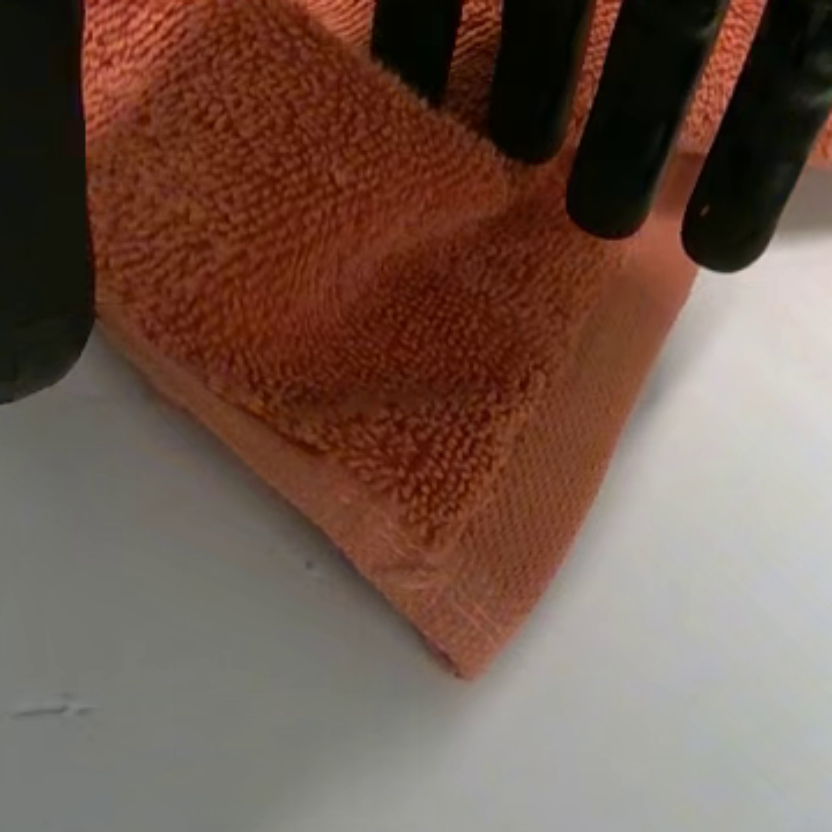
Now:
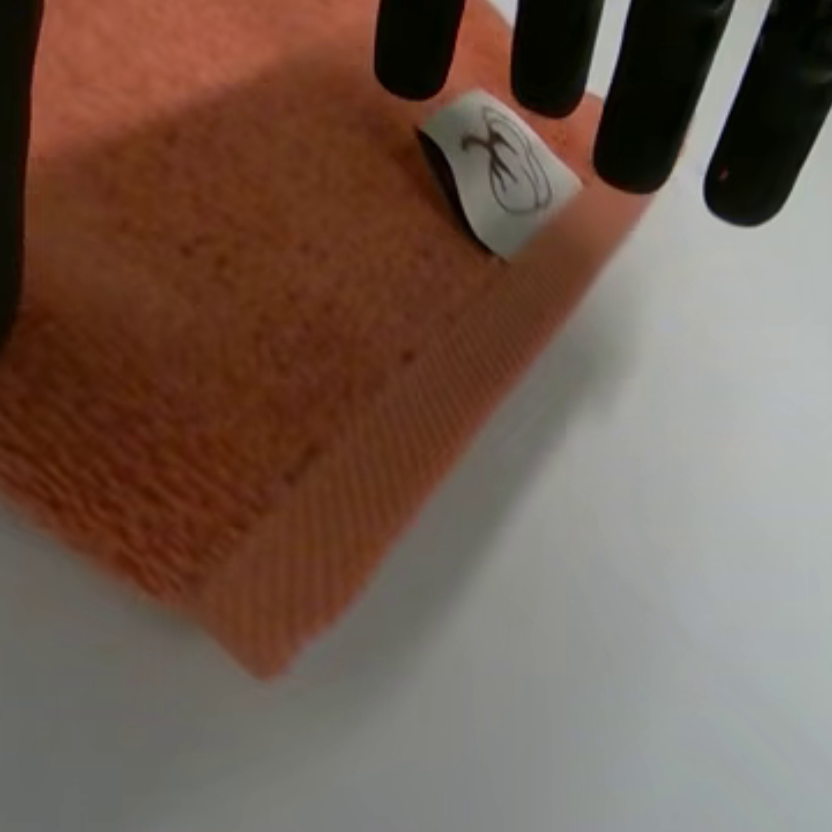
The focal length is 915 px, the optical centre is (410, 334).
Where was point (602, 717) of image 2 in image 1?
out of view
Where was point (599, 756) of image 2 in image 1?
out of view
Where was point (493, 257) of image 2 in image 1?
moved
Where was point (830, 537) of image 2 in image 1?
out of view
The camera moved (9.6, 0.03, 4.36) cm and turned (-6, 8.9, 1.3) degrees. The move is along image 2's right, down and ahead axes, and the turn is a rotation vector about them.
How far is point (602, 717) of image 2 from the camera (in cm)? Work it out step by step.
Same point in image 1: out of view, so can't triangulate
Depth ≈ 14.9 cm
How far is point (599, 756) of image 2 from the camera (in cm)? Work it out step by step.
Same point in image 1: out of view, so can't triangulate
Depth ≈ 14.4 cm
